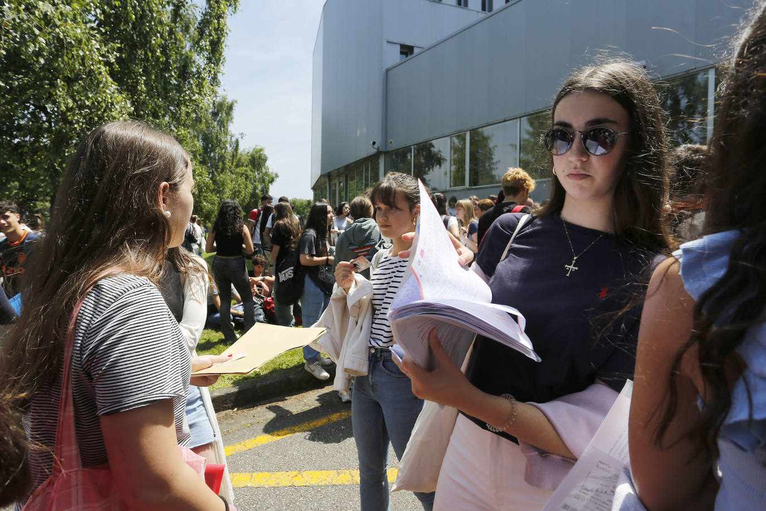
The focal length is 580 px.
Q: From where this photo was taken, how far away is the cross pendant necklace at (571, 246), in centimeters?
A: The distance from the camera to the cross pendant necklace at (571, 246) is 103.3 cm.
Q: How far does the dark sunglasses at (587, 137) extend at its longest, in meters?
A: At its longest, the dark sunglasses at (587, 137) measures roughly 0.149 m.
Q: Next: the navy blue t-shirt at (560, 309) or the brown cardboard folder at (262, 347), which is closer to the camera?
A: Between the navy blue t-shirt at (560, 309) and the brown cardboard folder at (262, 347), the one closer to the camera is the navy blue t-shirt.
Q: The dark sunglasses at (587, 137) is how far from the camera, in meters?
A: From the lens, the dark sunglasses at (587, 137) is about 1.022 m away.
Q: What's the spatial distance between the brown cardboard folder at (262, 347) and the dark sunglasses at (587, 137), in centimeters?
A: The 3D distance between the brown cardboard folder at (262, 347) and the dark sunglasses at (587, 137) comes to 75.2 cm.
